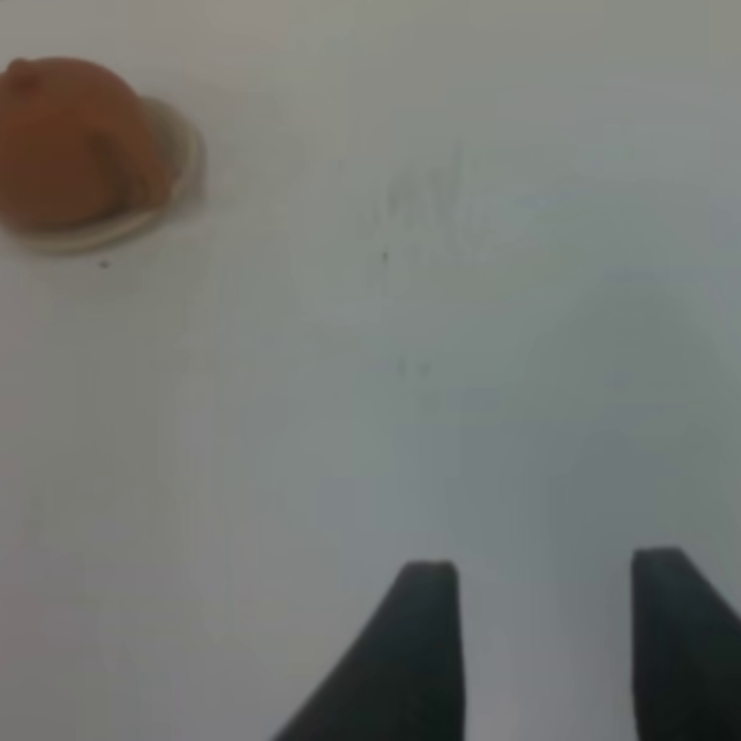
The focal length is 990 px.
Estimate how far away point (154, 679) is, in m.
0.369
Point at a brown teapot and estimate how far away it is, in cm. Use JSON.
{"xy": [66, 155], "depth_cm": 47.4}
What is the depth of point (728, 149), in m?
0.489
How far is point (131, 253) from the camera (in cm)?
51.1
